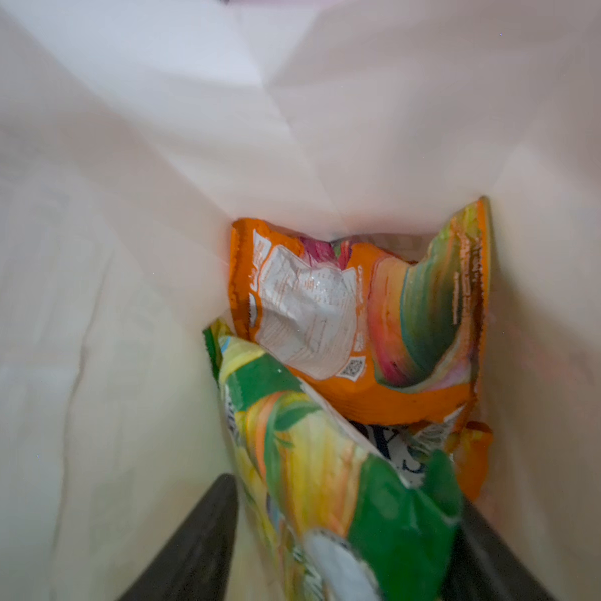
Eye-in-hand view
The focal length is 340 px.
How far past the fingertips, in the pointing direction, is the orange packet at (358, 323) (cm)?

7.6 centimetres

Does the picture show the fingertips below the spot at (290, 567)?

nope

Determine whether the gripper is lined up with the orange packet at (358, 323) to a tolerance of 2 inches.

yep

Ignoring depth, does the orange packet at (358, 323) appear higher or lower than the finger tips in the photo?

higher

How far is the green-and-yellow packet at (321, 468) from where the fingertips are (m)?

0.015 metres

